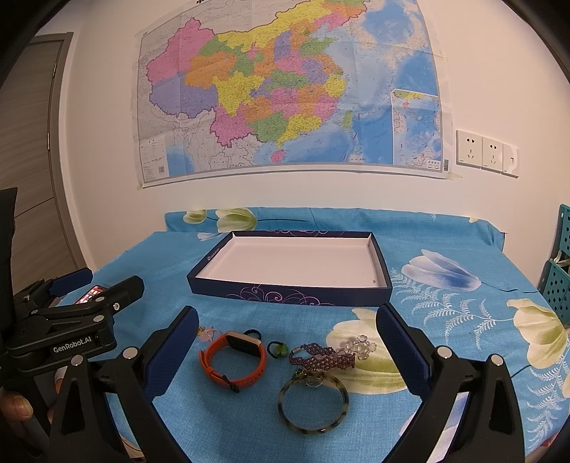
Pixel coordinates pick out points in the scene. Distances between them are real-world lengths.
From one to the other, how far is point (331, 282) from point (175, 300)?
246 millimetres

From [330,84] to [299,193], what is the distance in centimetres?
28.3

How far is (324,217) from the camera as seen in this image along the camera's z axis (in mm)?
512

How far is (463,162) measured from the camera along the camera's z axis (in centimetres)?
38.1

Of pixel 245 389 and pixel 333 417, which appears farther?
pixel 245 389

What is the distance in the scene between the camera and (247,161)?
0.52 metres

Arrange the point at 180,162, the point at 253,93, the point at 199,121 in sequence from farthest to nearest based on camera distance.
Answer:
the point at 180,162 → the point at 199,121 → the point at 253,93

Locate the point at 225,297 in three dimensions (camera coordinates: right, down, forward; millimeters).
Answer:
(-89, 76, 309)

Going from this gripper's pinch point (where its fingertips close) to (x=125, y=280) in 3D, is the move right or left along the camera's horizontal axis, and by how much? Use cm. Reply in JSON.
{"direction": "left", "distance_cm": 12.0}

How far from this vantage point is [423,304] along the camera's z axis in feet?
0.83

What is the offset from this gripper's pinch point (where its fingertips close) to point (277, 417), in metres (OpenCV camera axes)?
(-0.008, 0.112, 0.019)

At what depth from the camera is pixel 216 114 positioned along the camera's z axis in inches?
18.89

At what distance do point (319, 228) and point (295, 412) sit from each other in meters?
0.42

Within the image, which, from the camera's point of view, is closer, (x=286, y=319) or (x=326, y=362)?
(x=326, y=362)

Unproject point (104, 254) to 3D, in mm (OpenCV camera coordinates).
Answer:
(-986, 45, 885)

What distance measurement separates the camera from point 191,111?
48.7cm

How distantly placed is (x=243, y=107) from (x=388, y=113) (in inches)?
13.70

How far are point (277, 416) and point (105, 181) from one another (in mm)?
1029

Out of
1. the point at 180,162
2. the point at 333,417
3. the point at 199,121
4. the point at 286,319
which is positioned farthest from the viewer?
the point at 180,162

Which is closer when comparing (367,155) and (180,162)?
(367,155)

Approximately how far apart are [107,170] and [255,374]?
3.173 ft

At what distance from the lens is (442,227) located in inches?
17.40

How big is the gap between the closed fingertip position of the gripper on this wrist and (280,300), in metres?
0.16

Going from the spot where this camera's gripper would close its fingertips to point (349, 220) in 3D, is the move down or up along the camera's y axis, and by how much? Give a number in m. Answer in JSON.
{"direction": "up", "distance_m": 0.097}

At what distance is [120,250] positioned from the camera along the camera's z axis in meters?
0.82

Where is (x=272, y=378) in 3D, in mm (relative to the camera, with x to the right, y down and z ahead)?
(-13, 131, 188)

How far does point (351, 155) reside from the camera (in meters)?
0.46
